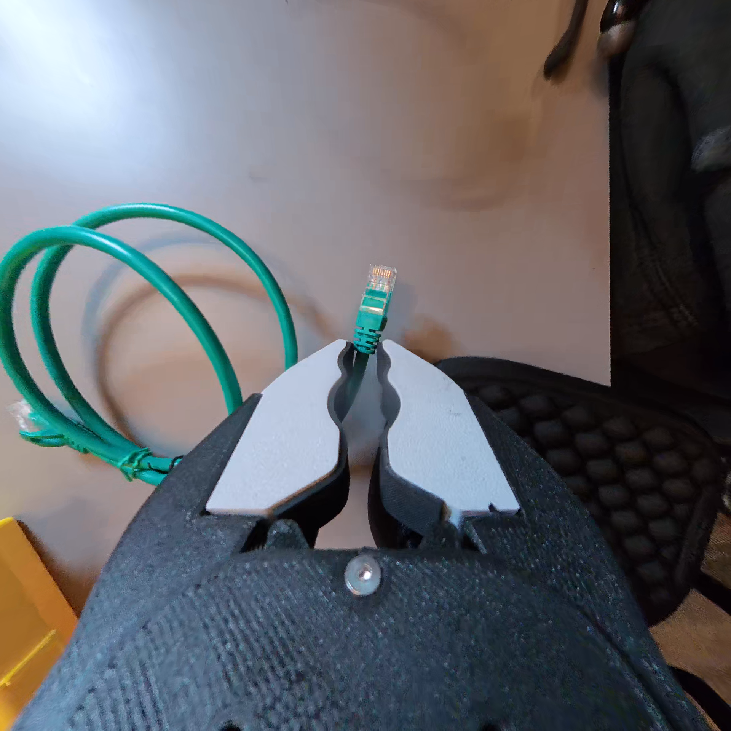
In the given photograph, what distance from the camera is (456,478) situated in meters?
0.070

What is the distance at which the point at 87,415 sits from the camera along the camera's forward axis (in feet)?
0.483

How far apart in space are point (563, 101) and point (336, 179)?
0.402 ft

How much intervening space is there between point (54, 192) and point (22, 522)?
170 millimetres

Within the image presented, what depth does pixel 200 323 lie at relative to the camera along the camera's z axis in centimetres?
11.1

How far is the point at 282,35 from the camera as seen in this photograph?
0.486 feet

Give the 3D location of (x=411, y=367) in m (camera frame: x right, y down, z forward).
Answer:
(0.016, 0.001, 0.108)

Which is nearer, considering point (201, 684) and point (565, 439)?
point (201, 684)

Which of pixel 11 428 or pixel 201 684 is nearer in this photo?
pixel 201 684

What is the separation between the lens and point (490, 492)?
0.067 meters

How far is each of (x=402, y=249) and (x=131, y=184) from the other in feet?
0.453

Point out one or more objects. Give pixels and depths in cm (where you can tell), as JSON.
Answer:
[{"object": "black chair cushion", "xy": [593, 455], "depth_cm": 15.3}, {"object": "yellow bin", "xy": [23, 593], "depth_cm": 13.8}, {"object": "green cord", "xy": [176, 294]}]

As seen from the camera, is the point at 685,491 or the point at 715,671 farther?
the point at 715,671

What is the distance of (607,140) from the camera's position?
6.25 inches

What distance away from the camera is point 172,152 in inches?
5.93

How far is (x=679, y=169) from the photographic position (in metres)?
0.133

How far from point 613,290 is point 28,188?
0.996 ft

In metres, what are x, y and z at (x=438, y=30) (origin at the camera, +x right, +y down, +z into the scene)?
(0.036, -0.165, 0.151)
